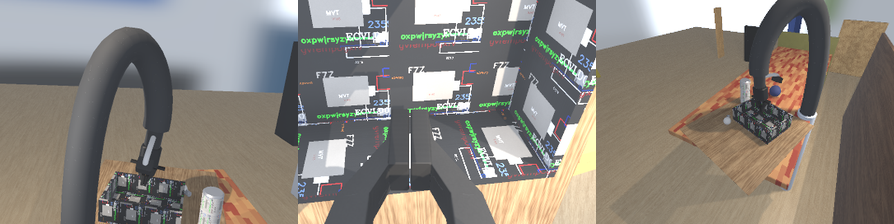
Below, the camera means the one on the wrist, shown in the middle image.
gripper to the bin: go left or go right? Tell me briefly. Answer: Left, judging by the image.
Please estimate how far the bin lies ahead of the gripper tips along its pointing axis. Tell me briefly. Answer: It's 7.4 centimetres.
